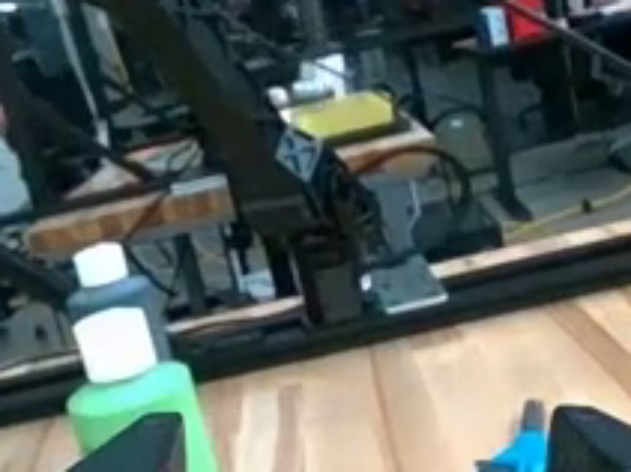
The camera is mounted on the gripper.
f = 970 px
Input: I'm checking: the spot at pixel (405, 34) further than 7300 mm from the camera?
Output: no
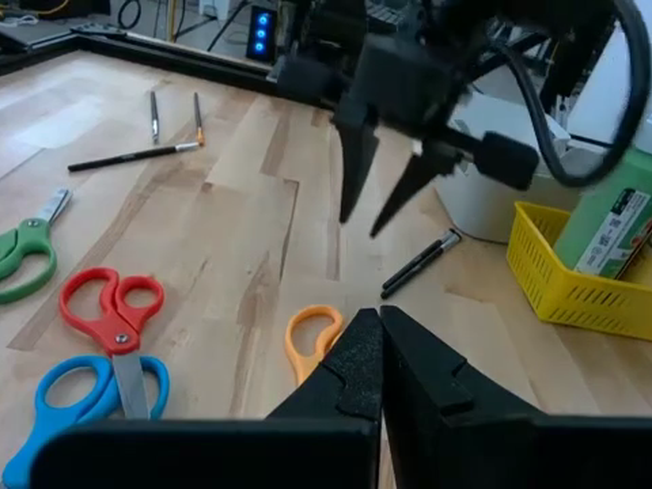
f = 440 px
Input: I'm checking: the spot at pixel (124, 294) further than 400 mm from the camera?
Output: no
